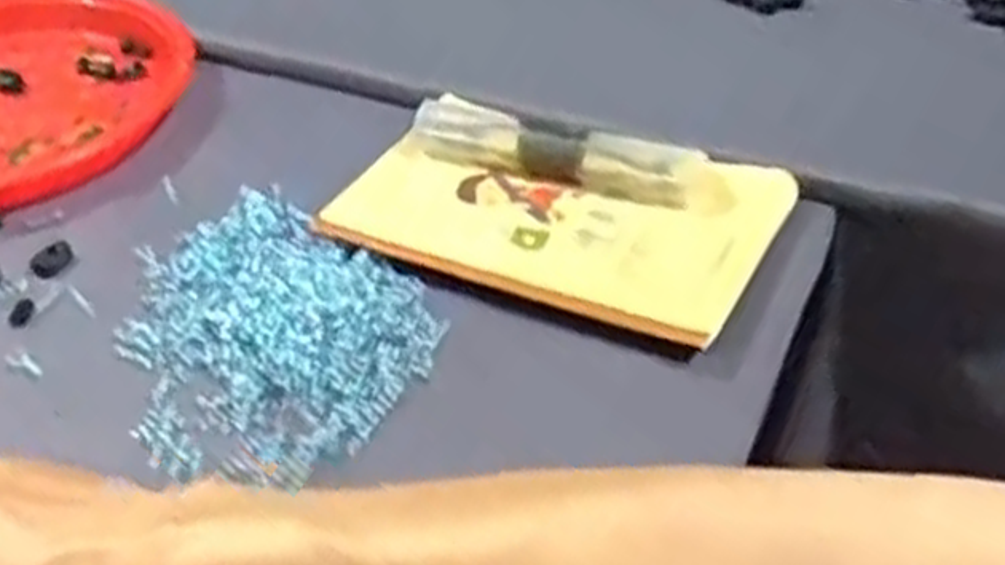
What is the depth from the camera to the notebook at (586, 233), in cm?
60.4
